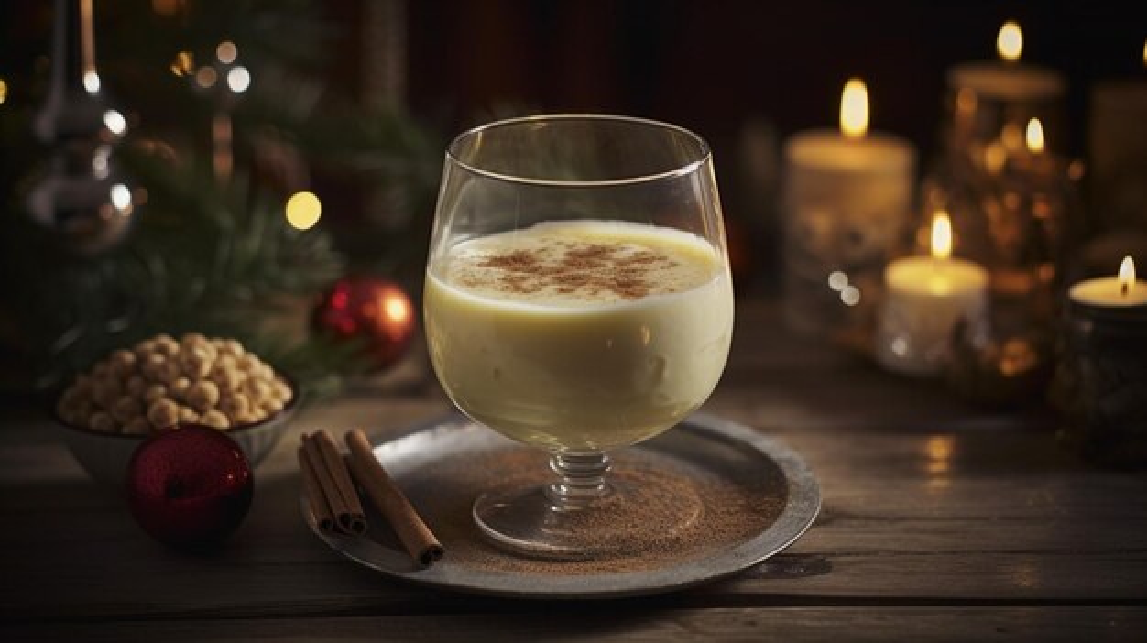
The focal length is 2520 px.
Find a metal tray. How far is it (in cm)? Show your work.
Position in the image: (501, 572)
Edges: (306, 521), (819, 502)
Size in pixels = √((819 − 306)² + (521 − 502)²) = 513 px
Real size ≈ 20.6 cm
Depth = focal length × real size ÷ size in pixels = 2520 × 20.6 ÷ 513 = 101.2 cm
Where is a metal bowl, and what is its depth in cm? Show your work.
Position in the image: (123, 446)
Edges: (72, 455), (284, 425)
Size in pixels = √((284 − 72)² + (455 − 425)²) = 214 px
Real size ≈ 8.7 cm
Depth = focal length × real size ÷ size in pixels = 2520 × 8.7 ÷ 214 = 102.4 cm
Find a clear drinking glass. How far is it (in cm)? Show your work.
Position in the image: (576, 305)
Edges: (561, 554), (587, 118)
Size in pixels = √((587 − 561)² + (554 − 118)²) = 437 px
Real size ≈ 16.8 cm
Depth = focal length × real size ÷ size in pixels = 2520 × 16.8 ÷ 437 = 96.9 cm
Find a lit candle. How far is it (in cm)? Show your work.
Position in the image: (841, 215)
Edges: (819, 332), (863, 83)
Size in pixels = √((863 − 819)² + (332 − 83)²) = 253 px
Real size ≈ 12.8 cm
Depth = focal length × real size ÷ size in pixels = 2520 × 12.8 ÷ 253 = 127.5 cm
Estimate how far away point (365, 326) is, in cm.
118.5
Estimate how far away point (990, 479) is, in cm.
105.7
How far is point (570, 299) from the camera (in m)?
0.947
